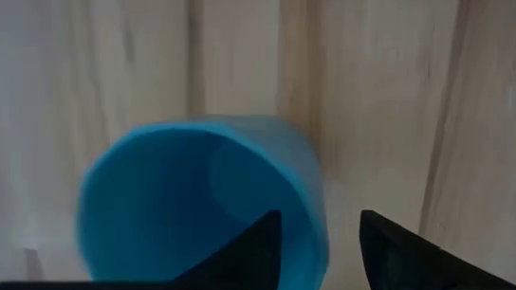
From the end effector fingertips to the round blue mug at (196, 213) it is 88 mm.
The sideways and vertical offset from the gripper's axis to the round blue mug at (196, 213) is 66 mm to the left and 23 mm down.
